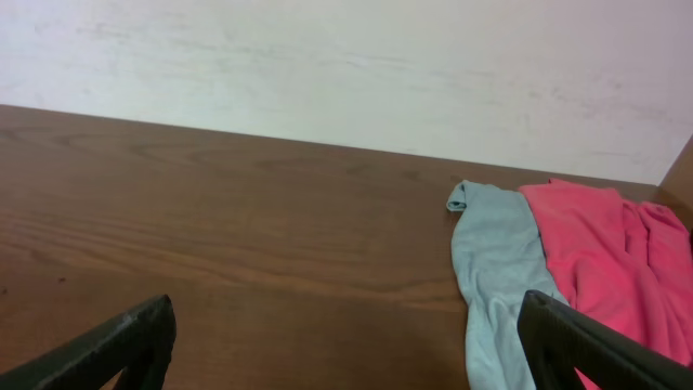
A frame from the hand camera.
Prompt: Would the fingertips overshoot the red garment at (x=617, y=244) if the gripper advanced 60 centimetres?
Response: yes

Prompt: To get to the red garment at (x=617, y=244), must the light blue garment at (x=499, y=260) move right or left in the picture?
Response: right

